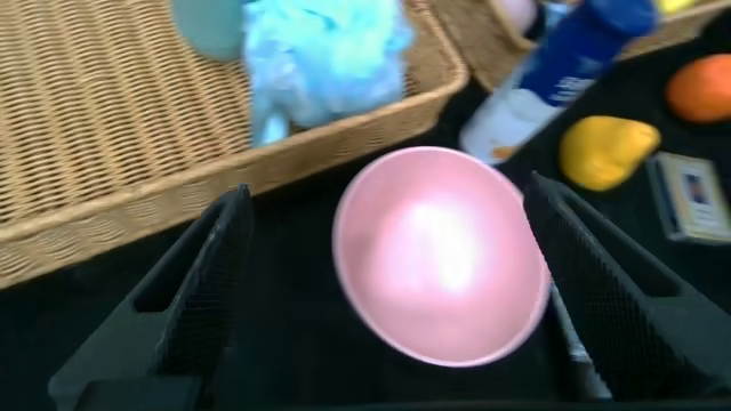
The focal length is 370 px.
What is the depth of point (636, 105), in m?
0.443
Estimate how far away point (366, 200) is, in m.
0.270
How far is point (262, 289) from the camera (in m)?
0.275
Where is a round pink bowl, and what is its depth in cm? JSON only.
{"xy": [442, 270], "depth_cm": 30.1}
